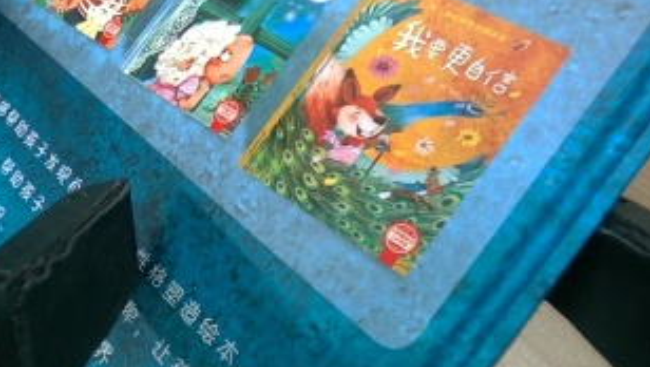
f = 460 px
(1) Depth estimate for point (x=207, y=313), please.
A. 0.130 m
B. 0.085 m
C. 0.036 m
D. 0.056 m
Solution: B. 0.085 m
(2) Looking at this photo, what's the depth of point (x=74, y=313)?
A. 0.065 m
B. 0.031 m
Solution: A. 0.065 m
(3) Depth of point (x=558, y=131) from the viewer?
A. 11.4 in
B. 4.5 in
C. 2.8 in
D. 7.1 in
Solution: C. 2.8 in
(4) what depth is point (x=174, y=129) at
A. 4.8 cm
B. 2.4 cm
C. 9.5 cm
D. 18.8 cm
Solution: C. 9.5 cm
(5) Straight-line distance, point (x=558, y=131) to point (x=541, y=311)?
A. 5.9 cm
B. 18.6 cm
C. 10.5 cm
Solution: C. 10.5 cm
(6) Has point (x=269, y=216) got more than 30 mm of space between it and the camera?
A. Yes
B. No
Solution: A. Yes
